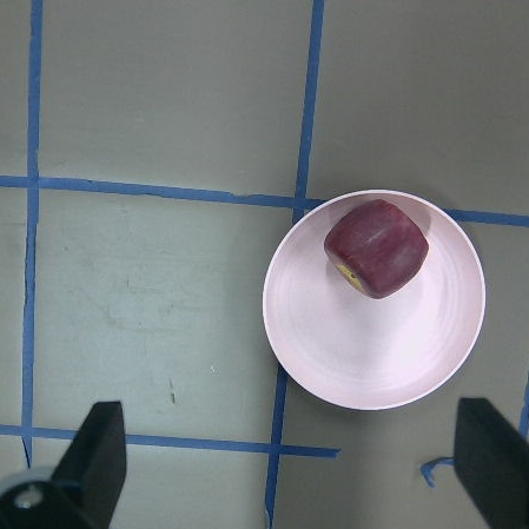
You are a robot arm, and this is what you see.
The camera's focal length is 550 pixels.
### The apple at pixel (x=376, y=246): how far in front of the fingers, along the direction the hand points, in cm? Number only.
27.8

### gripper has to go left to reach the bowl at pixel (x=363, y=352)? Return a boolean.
false

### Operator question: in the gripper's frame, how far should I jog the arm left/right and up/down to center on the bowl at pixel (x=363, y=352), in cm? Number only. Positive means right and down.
(8.8, 10.1)

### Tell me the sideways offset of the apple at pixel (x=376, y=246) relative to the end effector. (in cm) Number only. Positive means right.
8.1

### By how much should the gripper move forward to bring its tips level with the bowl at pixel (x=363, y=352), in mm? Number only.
346

